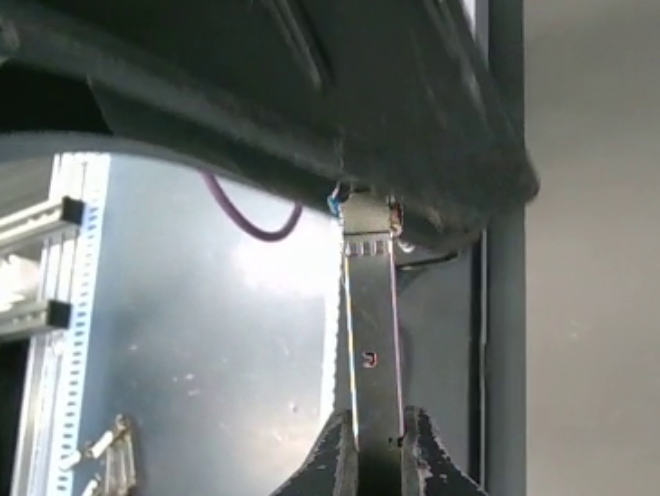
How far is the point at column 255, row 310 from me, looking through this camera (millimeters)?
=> Roughly 622 millimeters.
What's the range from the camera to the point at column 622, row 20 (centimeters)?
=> It's 45.2 centimeters away.
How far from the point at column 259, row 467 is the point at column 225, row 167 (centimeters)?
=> Looks like 46.1 centimeters.
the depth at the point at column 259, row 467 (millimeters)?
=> Close to 572 millimeters.
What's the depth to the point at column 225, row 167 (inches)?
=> Looks like 6.2 inches.
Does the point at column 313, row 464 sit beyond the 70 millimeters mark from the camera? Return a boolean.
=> True
